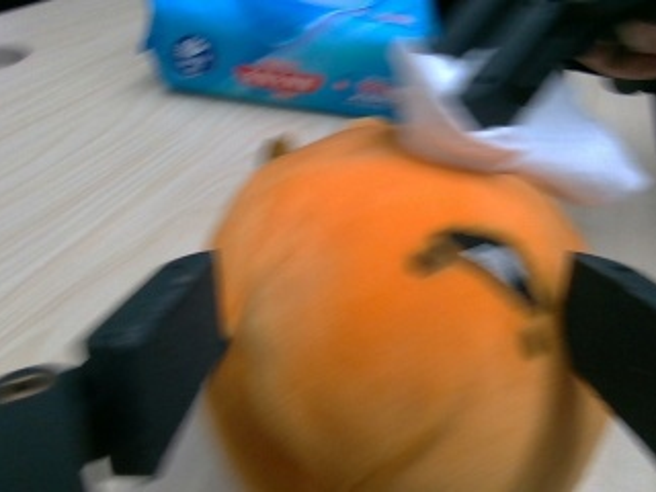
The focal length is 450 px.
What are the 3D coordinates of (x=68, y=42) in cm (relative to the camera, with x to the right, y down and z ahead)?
(-23.1, -18.2, 40.7)

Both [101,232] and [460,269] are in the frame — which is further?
[101,232]

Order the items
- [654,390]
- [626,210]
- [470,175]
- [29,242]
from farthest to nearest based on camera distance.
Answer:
[626,210]
[29,242]
[470,175]
[654,390]

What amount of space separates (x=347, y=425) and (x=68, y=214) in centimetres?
21.9

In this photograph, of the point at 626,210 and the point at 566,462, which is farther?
the point at 626,210

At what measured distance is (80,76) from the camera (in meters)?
0.357

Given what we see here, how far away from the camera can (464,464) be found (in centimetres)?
8.0

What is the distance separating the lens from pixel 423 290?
0.300ft

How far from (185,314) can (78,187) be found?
0.224m

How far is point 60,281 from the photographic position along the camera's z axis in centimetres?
20.9

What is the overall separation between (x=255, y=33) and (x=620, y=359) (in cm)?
29.4

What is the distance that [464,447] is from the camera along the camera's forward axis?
80 millimetres

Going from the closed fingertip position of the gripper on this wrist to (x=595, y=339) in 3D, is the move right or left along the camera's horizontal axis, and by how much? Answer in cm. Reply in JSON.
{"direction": "right", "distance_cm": 3.4}

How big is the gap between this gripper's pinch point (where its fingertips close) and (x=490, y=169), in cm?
4.0

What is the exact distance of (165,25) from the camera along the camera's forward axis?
1.007ft

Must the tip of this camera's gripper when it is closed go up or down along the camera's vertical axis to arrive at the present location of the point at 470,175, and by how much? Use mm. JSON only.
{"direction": "up", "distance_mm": 26}

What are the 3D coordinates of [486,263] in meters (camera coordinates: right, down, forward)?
(0.036, 0.004, 0.100)

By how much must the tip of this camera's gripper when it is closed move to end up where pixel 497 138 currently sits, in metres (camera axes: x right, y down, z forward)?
(0.030, -0.036, 0.004)

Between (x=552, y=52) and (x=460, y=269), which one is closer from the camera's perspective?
(x=460, y=269)

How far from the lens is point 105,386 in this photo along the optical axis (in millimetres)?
62

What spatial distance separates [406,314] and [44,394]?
60 millimetres

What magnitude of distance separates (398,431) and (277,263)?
0.127ft

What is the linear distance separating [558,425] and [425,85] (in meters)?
0.083

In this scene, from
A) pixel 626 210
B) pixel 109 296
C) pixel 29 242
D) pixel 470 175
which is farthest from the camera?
pixel 626 210

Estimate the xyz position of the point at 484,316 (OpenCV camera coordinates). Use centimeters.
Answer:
(3.3, 1.5, 9.1)

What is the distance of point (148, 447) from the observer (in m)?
0.064

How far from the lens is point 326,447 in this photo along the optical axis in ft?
0.276
